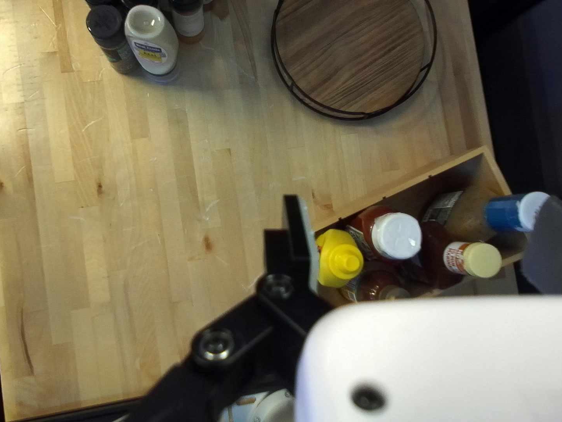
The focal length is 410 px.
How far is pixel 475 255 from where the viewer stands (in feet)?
1.460

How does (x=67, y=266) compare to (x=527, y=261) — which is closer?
(x=527, y=261)

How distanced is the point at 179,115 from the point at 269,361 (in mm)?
531

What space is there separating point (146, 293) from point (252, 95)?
0.329 m

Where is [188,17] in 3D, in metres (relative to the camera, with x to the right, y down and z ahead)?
(-0.121, -0.253, 0.525)

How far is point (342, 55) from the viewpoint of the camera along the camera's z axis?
606 millimetres

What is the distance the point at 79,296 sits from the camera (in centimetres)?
55.9

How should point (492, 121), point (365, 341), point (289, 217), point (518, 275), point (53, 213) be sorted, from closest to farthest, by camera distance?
point (365, 341) < point (289, 217) < point (53, 213) < point (518, 275) < point (492, 121)

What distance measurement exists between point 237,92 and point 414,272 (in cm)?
35.3

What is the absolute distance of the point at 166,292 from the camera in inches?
22.76

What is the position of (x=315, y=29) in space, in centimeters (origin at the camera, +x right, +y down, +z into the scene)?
(5.0, -26.6, 60.2)

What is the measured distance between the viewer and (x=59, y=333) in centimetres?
55.3

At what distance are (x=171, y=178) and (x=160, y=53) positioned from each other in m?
0.173

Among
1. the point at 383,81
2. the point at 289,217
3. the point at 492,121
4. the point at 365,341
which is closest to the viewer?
the point at 365,341

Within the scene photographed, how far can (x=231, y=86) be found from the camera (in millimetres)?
605

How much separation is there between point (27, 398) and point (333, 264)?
0.458 m

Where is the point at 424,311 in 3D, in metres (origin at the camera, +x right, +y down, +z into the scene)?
(0.031, 0.022, 0.092)

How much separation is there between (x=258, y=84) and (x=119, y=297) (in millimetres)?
371

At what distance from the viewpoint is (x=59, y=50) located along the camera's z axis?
569 millimetres

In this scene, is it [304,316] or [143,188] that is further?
[143,188]

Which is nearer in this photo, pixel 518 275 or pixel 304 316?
pixel 304 316

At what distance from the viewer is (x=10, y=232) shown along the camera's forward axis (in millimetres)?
548

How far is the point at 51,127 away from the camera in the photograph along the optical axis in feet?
1.846
